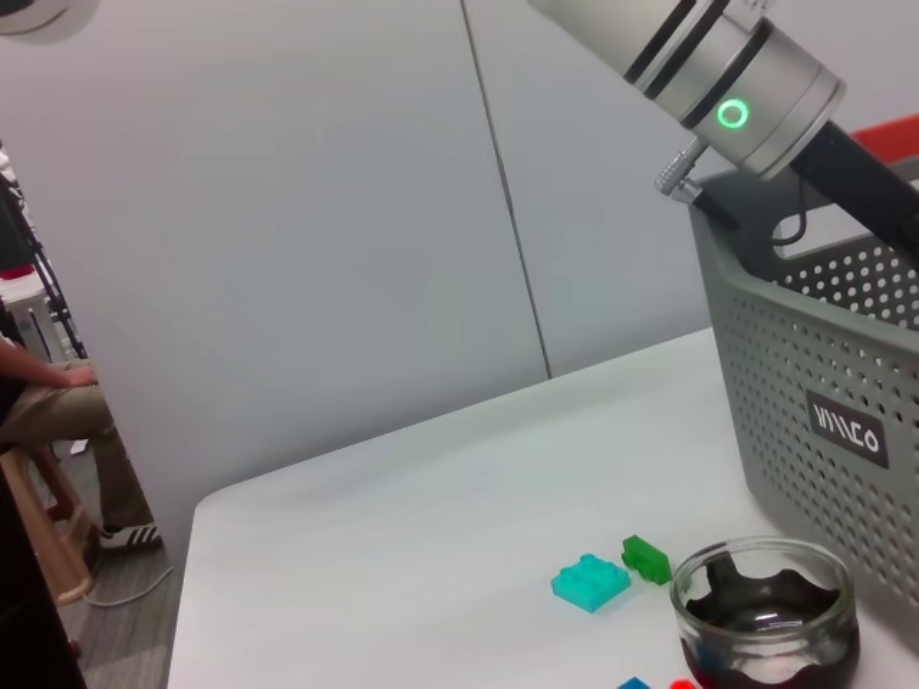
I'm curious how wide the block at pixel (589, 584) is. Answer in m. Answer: About 0.035 m
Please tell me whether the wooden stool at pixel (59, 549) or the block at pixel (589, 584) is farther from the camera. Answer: The wooden stool
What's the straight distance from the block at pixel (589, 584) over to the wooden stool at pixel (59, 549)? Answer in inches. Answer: About 93.6 in
